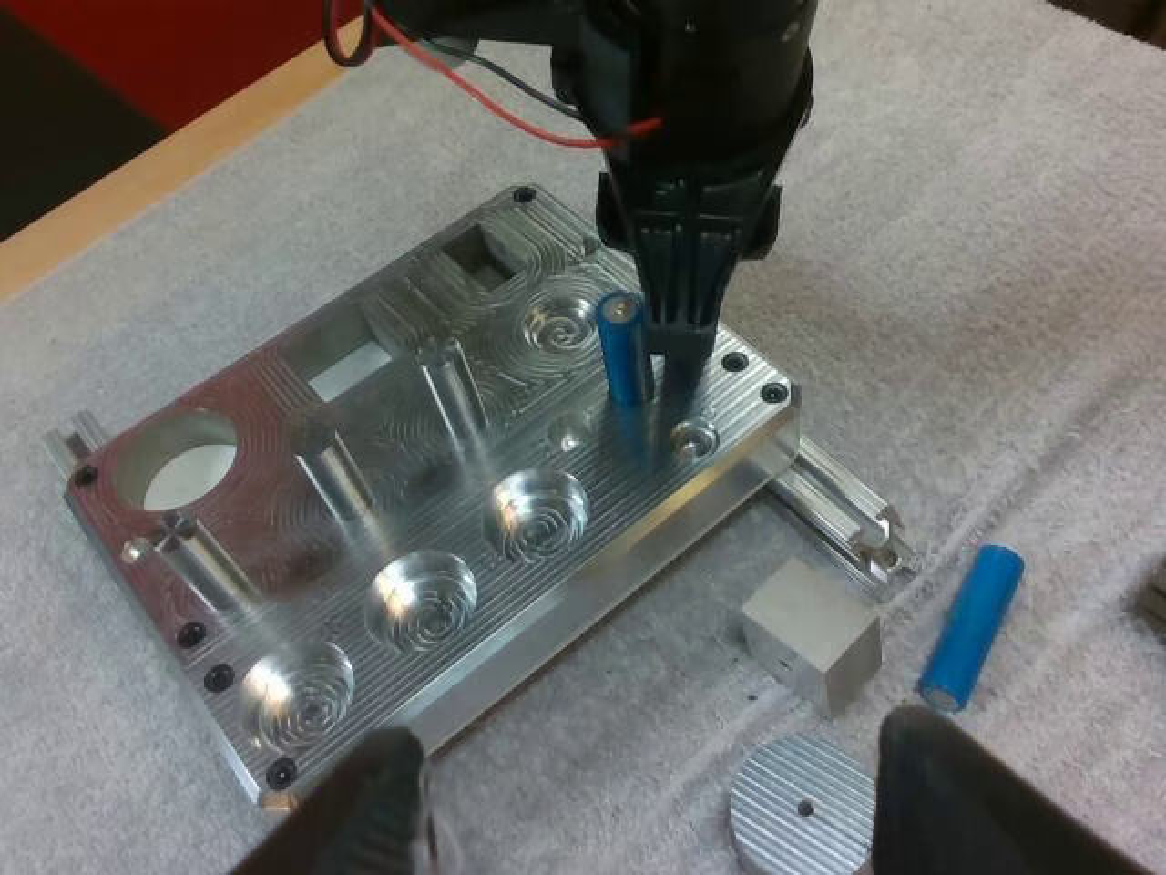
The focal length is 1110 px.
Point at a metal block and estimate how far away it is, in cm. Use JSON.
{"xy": [811, 633], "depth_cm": 38.8}
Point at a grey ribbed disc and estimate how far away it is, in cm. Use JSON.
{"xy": [804, 797], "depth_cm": 36.9}
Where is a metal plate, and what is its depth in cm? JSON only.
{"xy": [414, 529], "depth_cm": 41.4}
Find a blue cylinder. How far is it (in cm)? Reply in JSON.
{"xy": [977, 611], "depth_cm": 41.2}
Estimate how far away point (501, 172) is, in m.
0.61
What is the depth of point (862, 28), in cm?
63.7
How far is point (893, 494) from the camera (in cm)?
46.1
